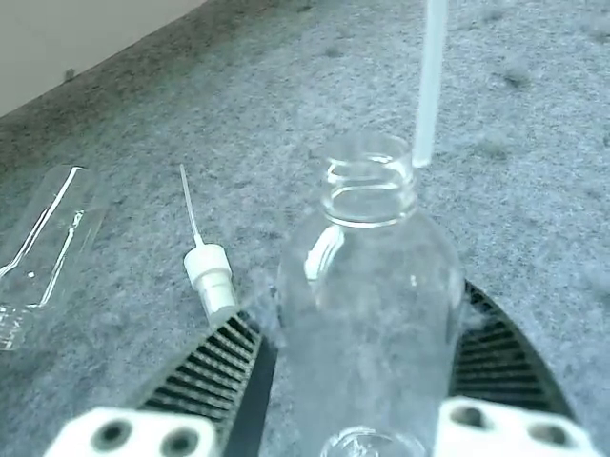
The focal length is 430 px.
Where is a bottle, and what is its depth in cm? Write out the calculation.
Position in the image: (350, 383)
Edges: (279, 294), (462, 294)
Size in the image = 462 - 279 = 183 px
Real size ~ 4.7 cm
Distance from the camera = focal length * real size / size in the image = 430 * 4.7 / 183 = 11.0 cm
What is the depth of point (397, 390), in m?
0.112
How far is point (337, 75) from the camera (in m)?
0.367
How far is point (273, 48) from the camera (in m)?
0.418
